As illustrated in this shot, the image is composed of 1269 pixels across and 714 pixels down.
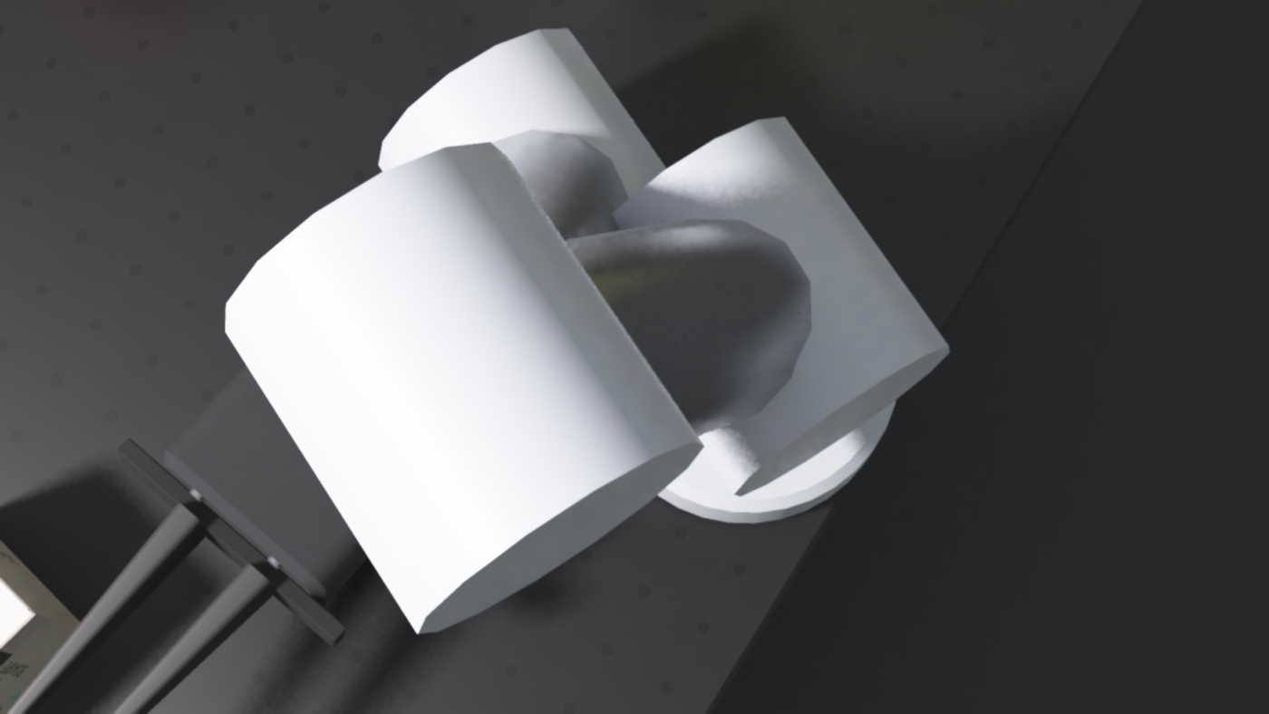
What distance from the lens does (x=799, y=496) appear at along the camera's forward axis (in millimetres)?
731

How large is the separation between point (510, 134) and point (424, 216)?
8.14 inches

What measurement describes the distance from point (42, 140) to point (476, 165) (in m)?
0.35

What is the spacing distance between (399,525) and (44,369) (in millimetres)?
341

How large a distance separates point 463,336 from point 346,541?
0.658ft

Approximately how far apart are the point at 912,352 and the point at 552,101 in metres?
0.16

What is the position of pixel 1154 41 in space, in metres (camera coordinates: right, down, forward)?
(0.411, -0.250, 1.585)

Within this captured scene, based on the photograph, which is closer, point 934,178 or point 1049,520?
point 934,178

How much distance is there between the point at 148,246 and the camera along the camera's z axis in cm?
78.5

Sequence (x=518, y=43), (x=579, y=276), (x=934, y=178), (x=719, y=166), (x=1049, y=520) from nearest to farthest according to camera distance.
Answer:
1. (x=579, y=276)
2. (x=719, y=166)
3. (x=518, y=43)
4. (x=934, y=178)
5. (x=1049, y=520)

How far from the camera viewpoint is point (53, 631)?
2.329 ft

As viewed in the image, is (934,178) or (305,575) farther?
(934,178)

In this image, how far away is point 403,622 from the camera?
753 millimetres

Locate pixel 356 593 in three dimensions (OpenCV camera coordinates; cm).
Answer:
(-10.5, 8.9, 75.5)

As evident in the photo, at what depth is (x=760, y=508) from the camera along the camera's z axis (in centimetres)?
73.1

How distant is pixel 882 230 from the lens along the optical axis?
789 mm

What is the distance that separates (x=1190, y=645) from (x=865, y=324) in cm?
94.3

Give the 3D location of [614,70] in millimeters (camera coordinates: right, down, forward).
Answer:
(-8, -115, 803)

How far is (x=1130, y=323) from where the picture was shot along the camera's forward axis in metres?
1.53

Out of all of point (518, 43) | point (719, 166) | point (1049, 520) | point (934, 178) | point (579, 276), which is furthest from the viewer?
point (1049, 520)

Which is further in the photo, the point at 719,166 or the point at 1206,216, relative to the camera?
the point at 1206,216

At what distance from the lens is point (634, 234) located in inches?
23.01

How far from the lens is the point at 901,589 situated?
1.49 metres
